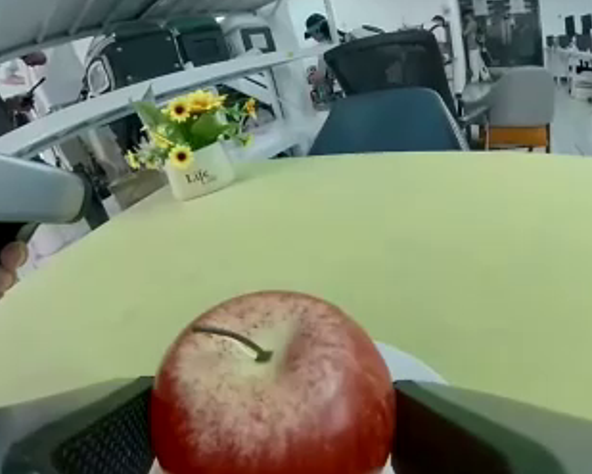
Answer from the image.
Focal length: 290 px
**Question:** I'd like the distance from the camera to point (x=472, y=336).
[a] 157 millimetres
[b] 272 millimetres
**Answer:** [a] 157 millimetres

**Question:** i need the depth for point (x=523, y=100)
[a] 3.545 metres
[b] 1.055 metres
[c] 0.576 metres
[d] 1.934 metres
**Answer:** [b] 1.055 metres

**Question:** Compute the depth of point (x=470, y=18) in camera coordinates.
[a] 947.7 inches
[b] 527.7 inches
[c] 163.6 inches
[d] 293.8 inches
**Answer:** [c] 163.6 inches

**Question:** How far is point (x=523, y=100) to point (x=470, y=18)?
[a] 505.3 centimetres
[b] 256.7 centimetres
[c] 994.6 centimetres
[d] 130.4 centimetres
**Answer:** [a] 505.3 centimetres

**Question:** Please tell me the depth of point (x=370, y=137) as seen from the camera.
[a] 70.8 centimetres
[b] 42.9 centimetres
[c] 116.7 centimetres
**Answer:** [a] 70.8 centimetres

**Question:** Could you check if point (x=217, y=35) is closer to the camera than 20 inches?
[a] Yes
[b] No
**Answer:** [b] No

